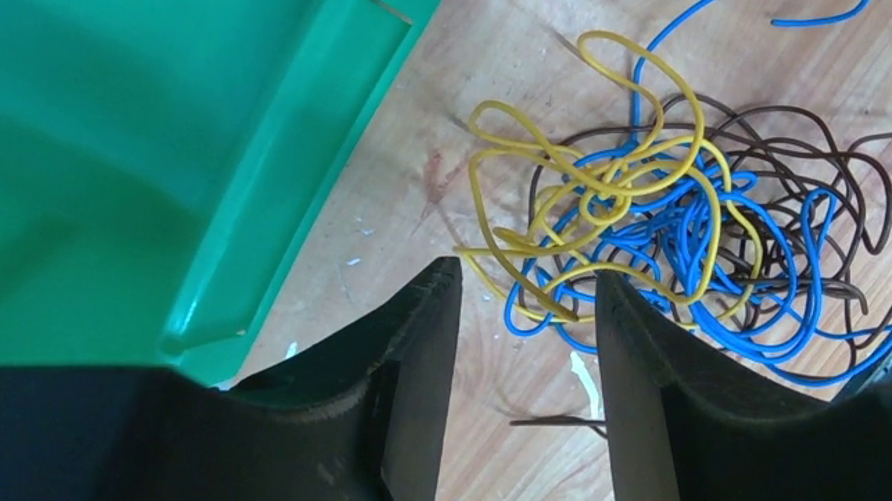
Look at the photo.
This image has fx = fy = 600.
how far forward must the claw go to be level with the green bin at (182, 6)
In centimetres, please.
5.4cm.
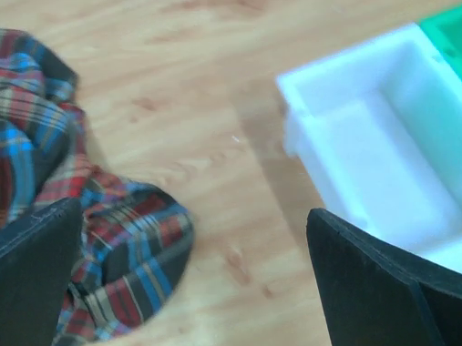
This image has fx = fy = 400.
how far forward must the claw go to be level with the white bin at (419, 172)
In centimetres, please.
13.2cm.
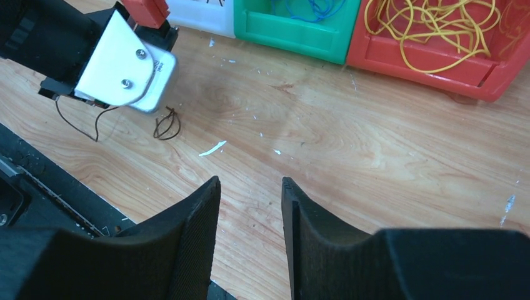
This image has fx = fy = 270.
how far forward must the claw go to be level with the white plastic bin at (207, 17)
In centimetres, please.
21.6cm.
